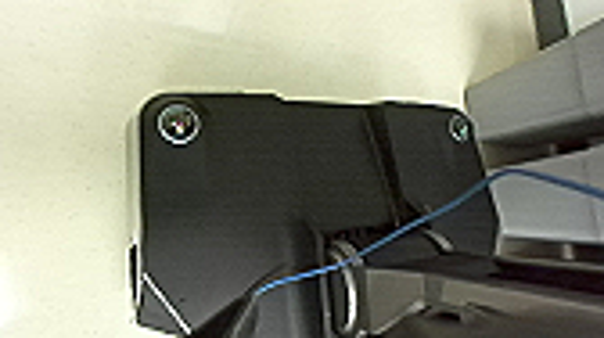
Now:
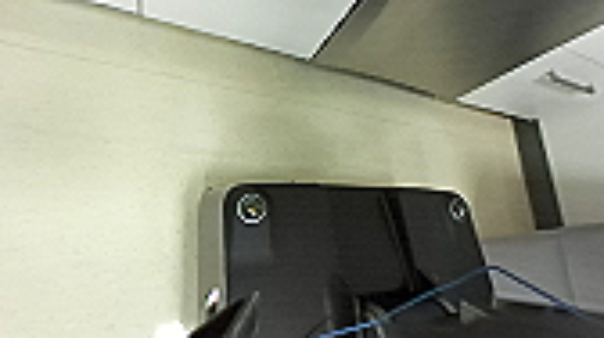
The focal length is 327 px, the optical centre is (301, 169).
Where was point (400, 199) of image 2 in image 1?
[386, 117]
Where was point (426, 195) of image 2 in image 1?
[419, 111]
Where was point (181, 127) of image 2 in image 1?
[113, 41]
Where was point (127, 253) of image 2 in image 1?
[55, 195]
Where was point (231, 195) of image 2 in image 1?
[150, 108]
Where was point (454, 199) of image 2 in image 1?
[455, 116]
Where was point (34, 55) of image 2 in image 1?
out of view
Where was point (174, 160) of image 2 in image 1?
[106, 82]
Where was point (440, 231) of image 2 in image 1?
[435, 155]
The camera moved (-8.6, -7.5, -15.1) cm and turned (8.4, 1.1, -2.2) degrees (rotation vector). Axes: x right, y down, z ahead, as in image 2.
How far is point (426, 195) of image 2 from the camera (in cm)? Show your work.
Match in image 1: (419, 111)
Lens distortion: small
Without the rotation = (419, 111) rotated by (-8.4, -1.1, 2.2) degrees = (412, 164)
Parallax in y = 164 − 195 = -31 px
Pixels from centre = 164 − 169 = -5 px
Depth = (focal length × move down − pixels from centre × move ahead) / parallax = (327 × (-7.5) − (-5) × (-15.1)) / (-31) = (-2452.5 − 75.5) / (-31) = -2528 / (-31) = 81.5 cm
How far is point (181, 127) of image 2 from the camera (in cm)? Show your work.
Match in image 1: (113, 41)
Lens distortion: small
Without the rotation = (113, 41) rotated by (-8.4, -1.1, 2.2) degrees = (118, 86)
Parallax in x = 118 − 181 = -63 px
Pixels from centre = 118 − 301 = -183 px
Depth = (focal length × move right − pixels from centre × move ahead) / parallax = (327 × (-8.6) − (-183) × (-15.1)) / (-63) = (-2812.2 − 2763.3) / (-63) = -5575.5 / (-63) = 88.5 cm
